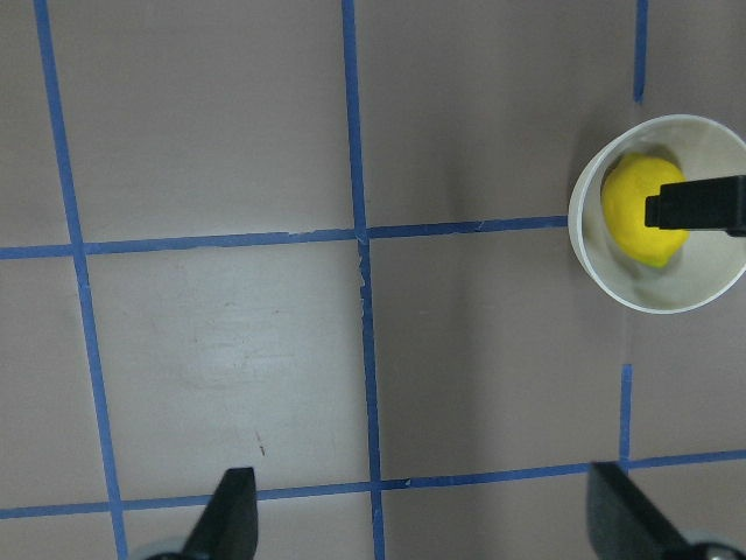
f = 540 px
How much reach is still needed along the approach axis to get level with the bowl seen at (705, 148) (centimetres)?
27.9

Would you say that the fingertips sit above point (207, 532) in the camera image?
yes

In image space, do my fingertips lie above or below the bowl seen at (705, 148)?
below

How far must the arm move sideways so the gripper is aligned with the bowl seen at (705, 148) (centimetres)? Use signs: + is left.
-24.3

